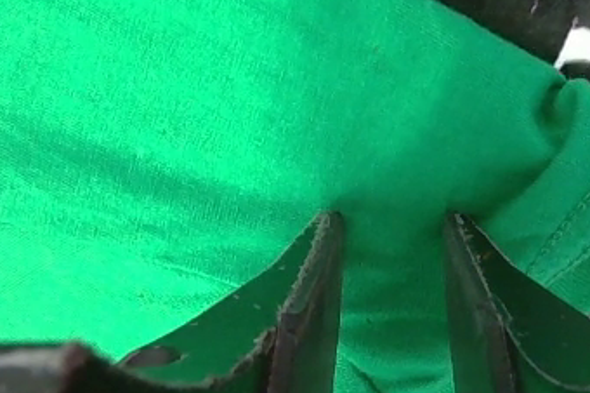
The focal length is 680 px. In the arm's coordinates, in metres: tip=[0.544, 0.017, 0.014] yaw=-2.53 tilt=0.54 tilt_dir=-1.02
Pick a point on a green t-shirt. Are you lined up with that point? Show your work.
Green t-shirt: pixel (111, 79)
Spot straight below the gripper: (391, 226)
Error right in the picture ≈ -0.055 m
Error up in the picture ≈ 0.035 m
Picture right, in the arm's axes = (cos(yaw), sin(yaw)) = (cos(-2.53), sin(-2.53)) = (-0.819, -0.574)
Picture up, in the arm's axes = (-sin(yaw), cos(yaw)) = (0.574, -0.819)
Move = error right · picture right + error up · picture up = -0.055 · (-0.819, -0.574) + 0.035 · (0.574, -0.819) = (0.065, 0.003) m
New position = tip + move = (0.544, 0.017) + (0.065, 0.003) = (0.609, 0.020) m
Length of the move = √(0.065² + 0.003²) = 0.065 m
Lined up (within 0.02 m)? 0.065 ≥ 0.02, so no
